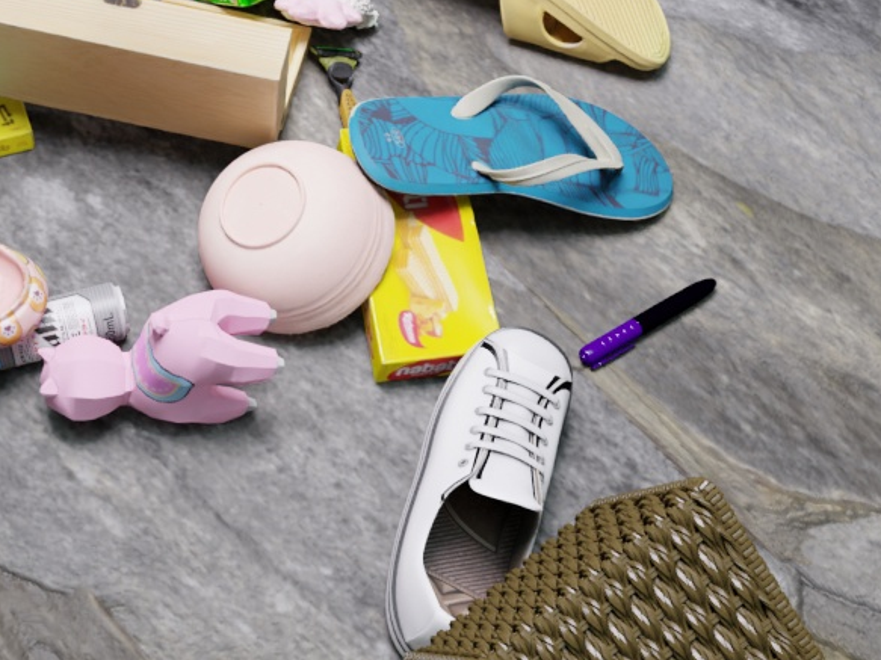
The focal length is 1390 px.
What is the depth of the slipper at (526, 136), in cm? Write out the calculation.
Edges: (347, 128), (670, 169)
Physical size across the view ≈ 25.1 cm
Size in the image = √((670 - 347)² + (169 - 128)²) = 326 px
Depth = focal length × physical size / size in the image = 1390 × 25.1 / 326 = 107.0 cm
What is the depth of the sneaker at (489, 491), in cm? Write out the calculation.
Edges: (506, 328), (404, 656)
Physical size across the view ≈ 22.8 cm
Size in the image = √((506 - 404)² + (656 - 328)²) = 343 px
Depth = focal length × physical size / size in the image = 1390 × 22.8 / 343 = 92.4 cm
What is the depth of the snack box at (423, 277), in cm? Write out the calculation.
Edges: (434, 196), (434, 376)
Physical size across the view ≈ 13.8 cm
Size in the image = 376 - 196 = 180 px
Depth = focal length × physical size / size in the image = 1390 × 13.8 / 180 = 106.6 cm
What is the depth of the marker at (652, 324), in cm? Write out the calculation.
Edges: (581, 363), (716, 284)
Physical size across the view ≈ 12.0 cm
Size in the image = √((716 - 581)² + (363 - 284)²) = 156 px
Depth = focal length × physical size / size in the image = 1390 × 12.0 / 156 = 106.9 cm
